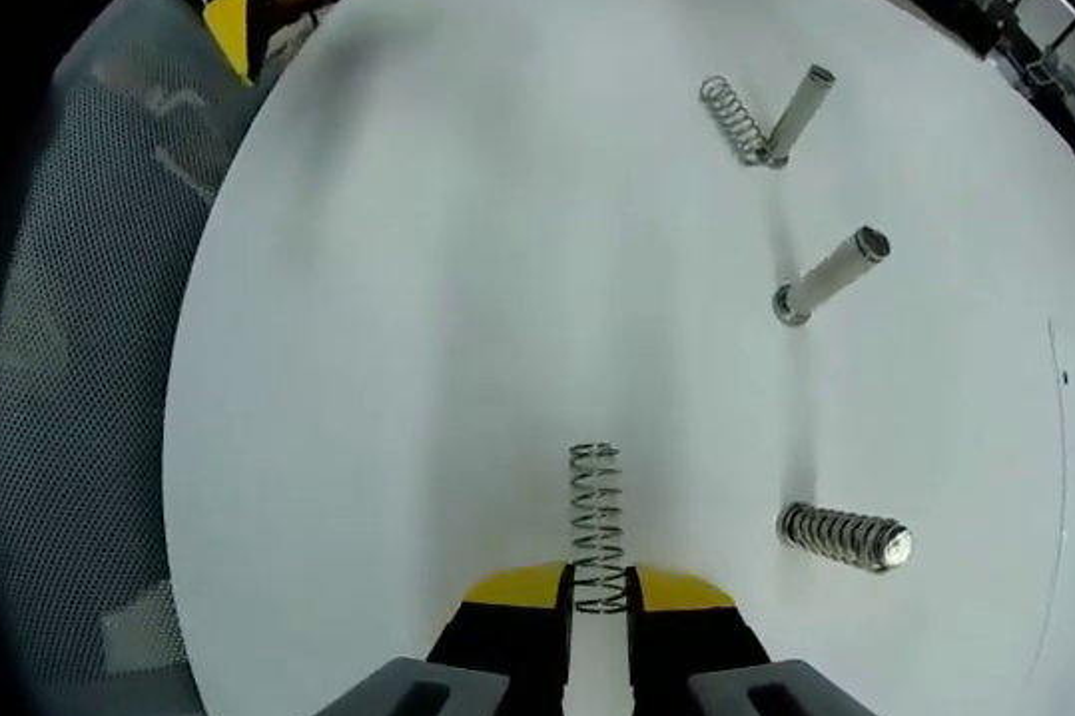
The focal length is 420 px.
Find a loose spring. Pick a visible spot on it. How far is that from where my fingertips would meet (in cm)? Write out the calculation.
Where the fingertips would meet: pixel (603, 578), depth ≈ 12.5 cm
Loose spring: pixel (595, 505), depth ≈ 13.6 cm
Ahead = object depth − fingertip depth = 13.6 − 12.5 = 1.1 cm
Right of the fingertips ≈ -0.3 cm
Down from the fingertips ≈ -2.2 cm
Total distance = √(ahead² + right² + down²) = √(1.1² + (-0.3)² + (-2.2)²) = 2.5 cm
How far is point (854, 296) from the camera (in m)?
0.158
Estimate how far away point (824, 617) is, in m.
0.132
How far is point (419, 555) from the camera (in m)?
0.129
